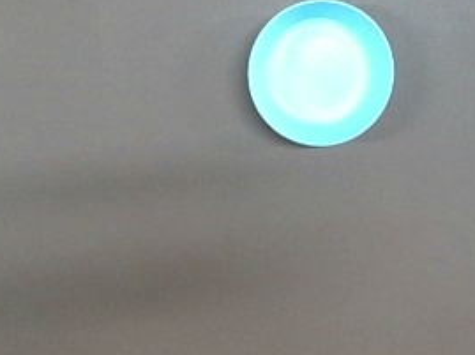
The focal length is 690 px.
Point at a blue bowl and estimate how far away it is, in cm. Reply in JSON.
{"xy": [320, 73], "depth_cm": 59.1}
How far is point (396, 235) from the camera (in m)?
0.626
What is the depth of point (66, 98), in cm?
61.2
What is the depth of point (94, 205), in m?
0.628
